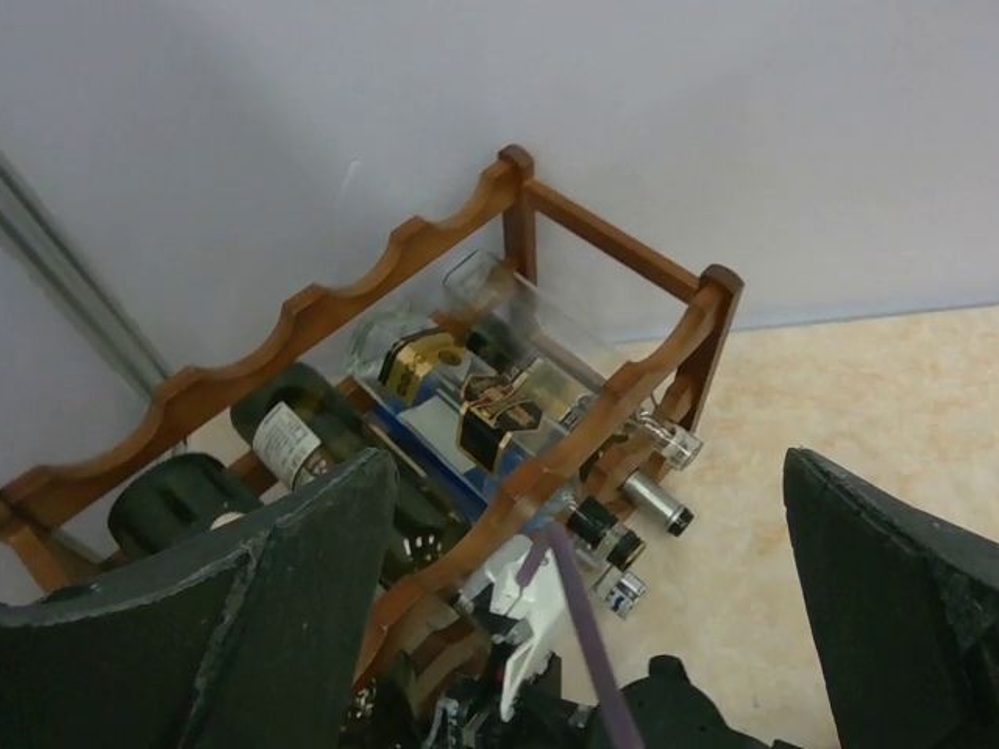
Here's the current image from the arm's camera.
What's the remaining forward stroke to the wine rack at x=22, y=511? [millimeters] 99 millimeters
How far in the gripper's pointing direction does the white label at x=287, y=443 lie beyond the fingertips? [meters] 0.185 meters
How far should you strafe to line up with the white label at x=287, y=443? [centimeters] left 21.0 centimeters
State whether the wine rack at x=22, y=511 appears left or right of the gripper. left
